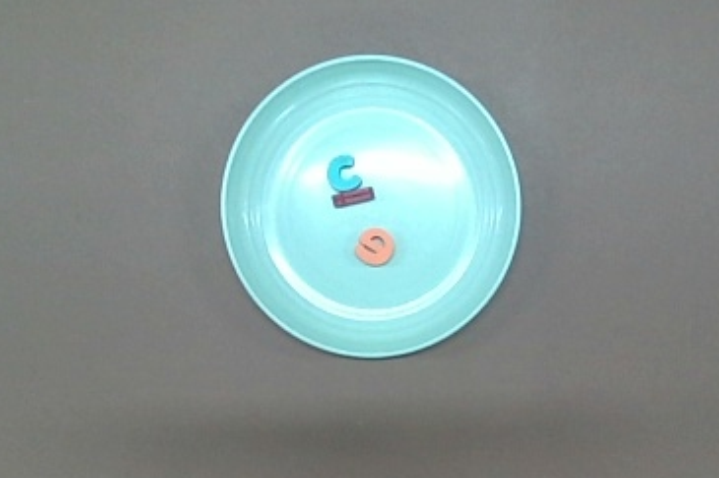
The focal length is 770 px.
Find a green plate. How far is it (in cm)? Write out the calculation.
Position in the image: (434, 284)
Opposite edges: (371, 56), (371, 357)
Size in the image = 357 - 56 = 301 px
True size: about 19.8 cm
Distance = focal length * true size / size in the image = 770 * 19.8 / 301 = 50.7 cm
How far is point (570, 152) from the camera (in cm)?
52.4
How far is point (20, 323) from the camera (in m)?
0.536
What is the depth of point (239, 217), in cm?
50.9
